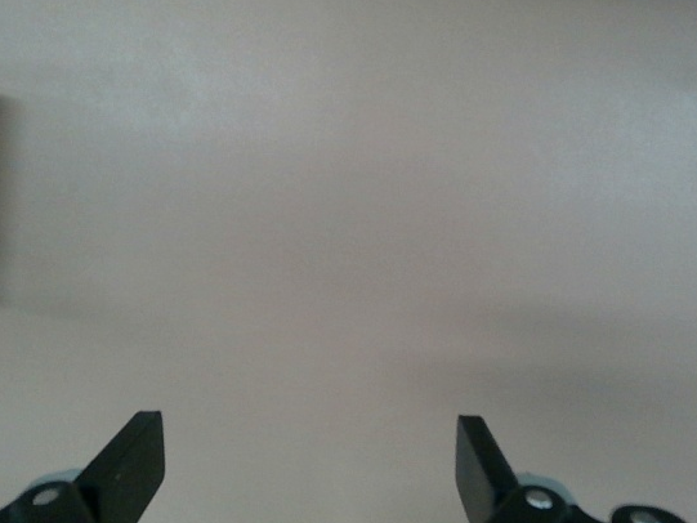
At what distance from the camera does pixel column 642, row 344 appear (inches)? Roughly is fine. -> 23 inches.
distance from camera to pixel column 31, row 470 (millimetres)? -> 629 millimetres.
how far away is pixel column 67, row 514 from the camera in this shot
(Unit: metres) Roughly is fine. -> 0.11 metres.
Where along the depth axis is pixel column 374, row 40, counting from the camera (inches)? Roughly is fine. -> 21 inches.
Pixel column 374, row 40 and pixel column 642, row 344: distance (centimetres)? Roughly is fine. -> 46 centimetres.
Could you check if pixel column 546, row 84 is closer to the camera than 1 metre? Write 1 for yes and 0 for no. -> 1
